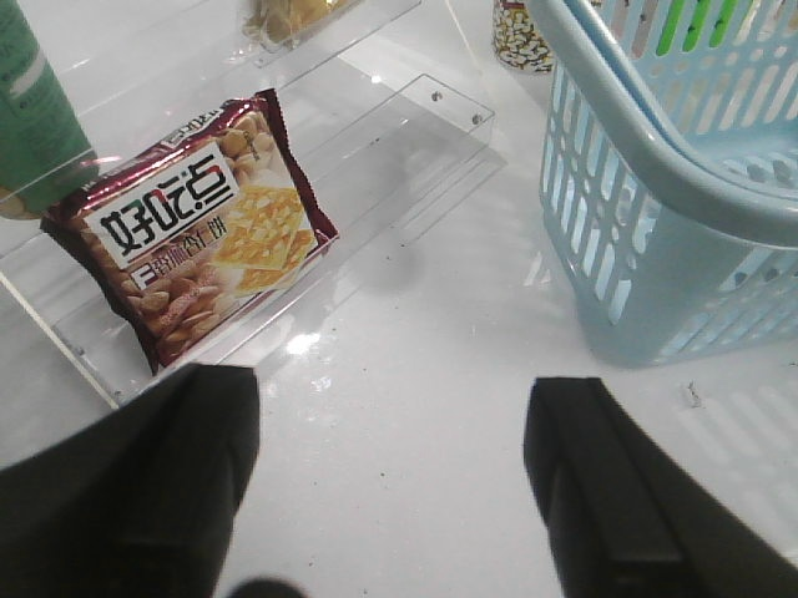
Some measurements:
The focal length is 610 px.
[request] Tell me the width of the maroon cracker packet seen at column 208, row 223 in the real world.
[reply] 13.6 cm
